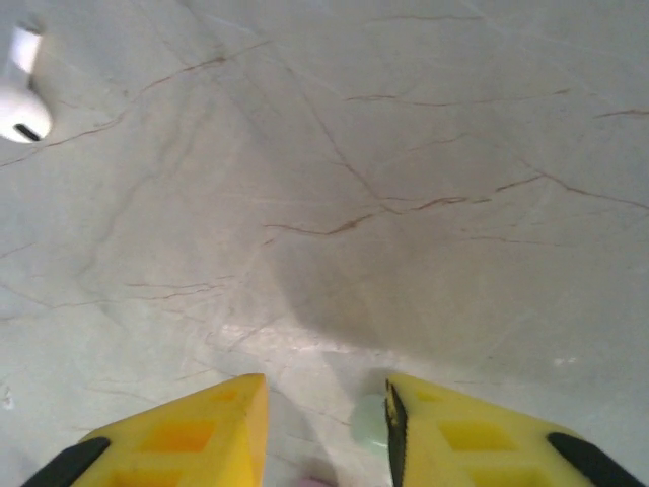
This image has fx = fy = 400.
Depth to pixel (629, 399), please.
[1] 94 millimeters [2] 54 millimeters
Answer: [1] 94 millimeters
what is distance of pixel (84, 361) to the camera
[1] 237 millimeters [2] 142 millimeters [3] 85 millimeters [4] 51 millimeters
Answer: [2] 142 millimeters
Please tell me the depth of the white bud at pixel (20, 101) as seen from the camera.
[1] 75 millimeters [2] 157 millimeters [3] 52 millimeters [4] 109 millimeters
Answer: [4] 109 millimeters
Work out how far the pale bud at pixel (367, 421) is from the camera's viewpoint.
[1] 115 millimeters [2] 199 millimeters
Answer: [1] 115 millimeters
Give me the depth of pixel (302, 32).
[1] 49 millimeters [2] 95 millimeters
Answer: [2] 95 millimeters
